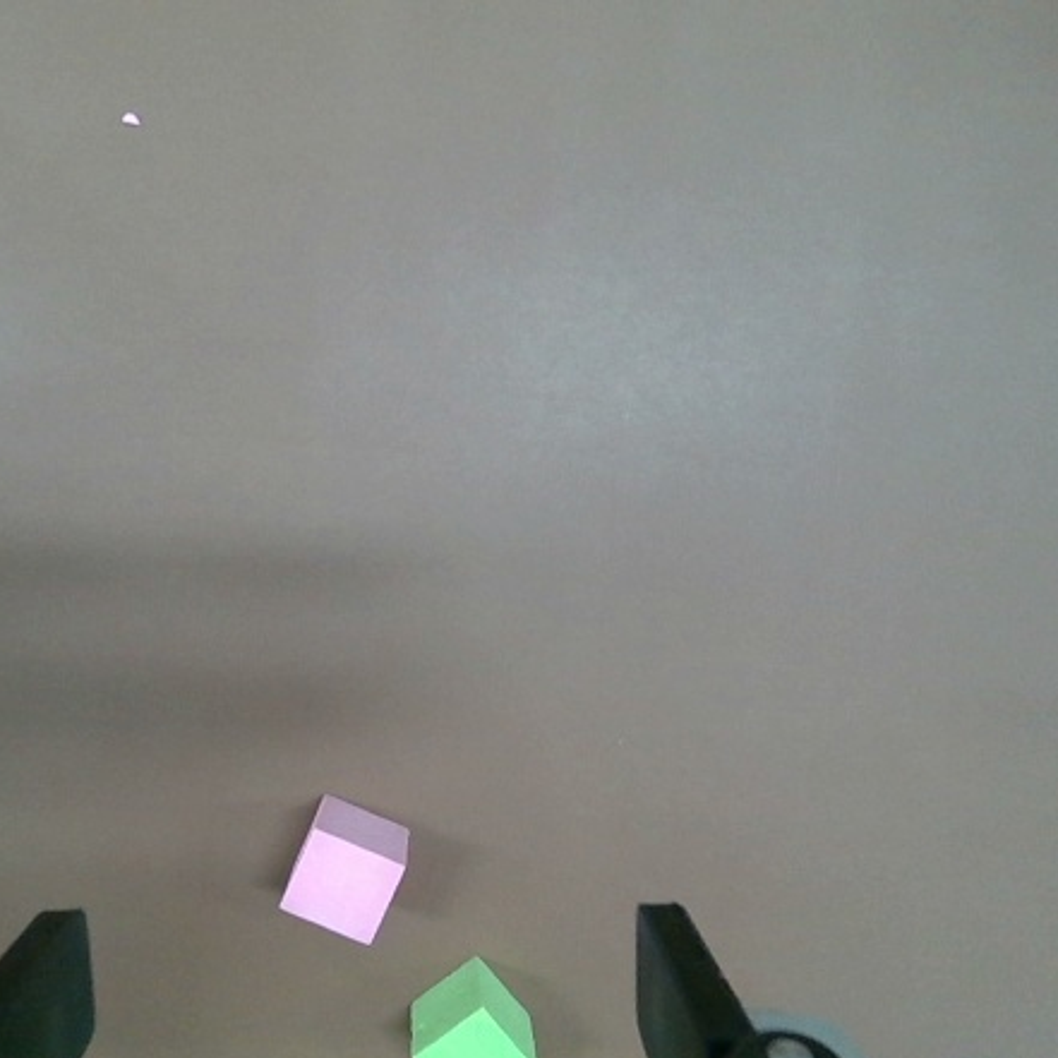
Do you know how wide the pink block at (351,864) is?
6.5 cm
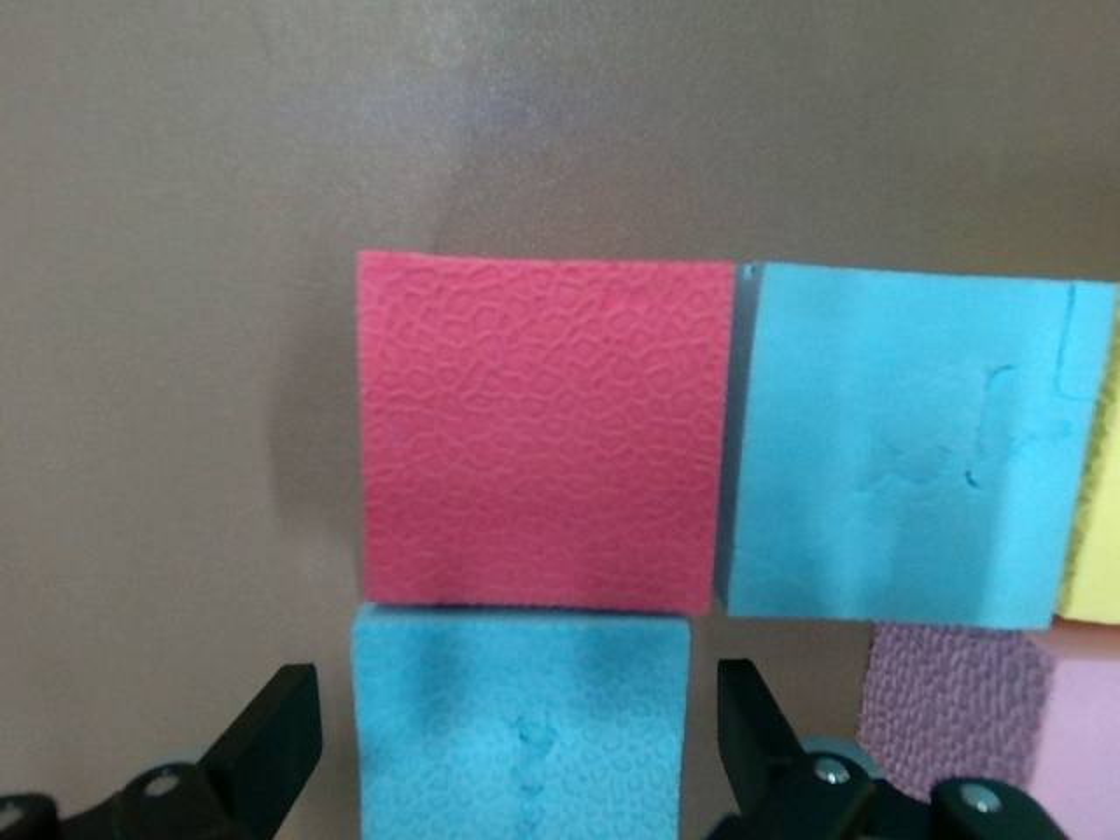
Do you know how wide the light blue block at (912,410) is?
5.9 cm
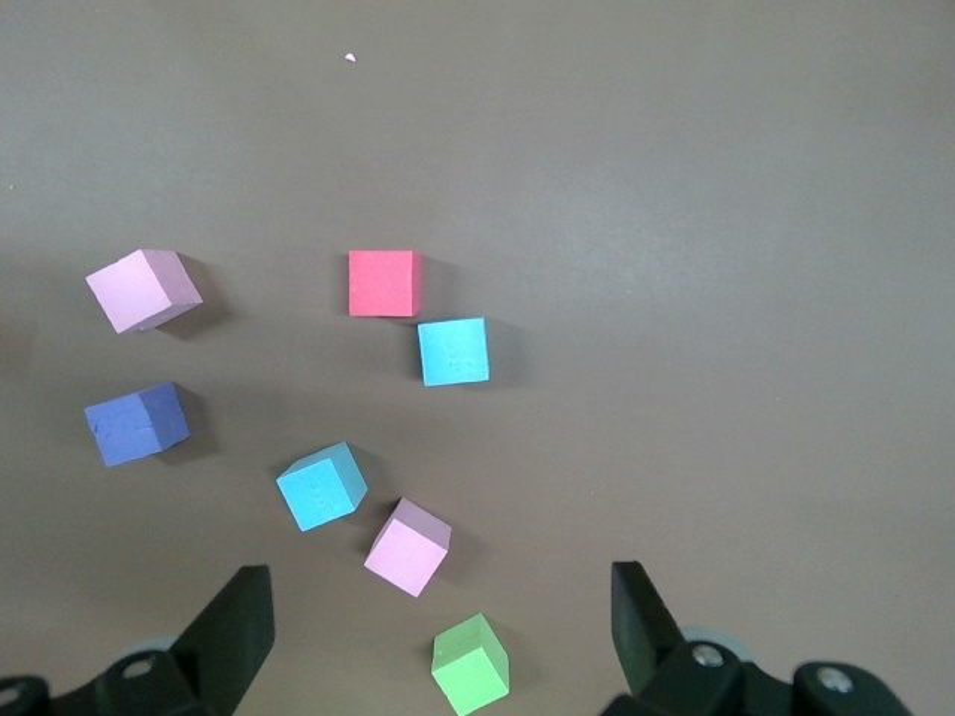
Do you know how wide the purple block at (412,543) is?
6.5 cm
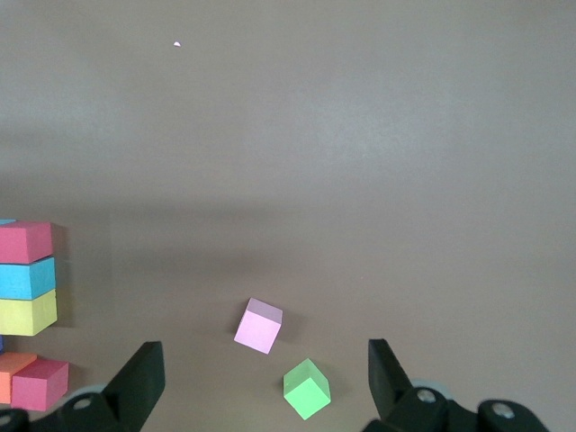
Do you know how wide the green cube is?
7.6 cm
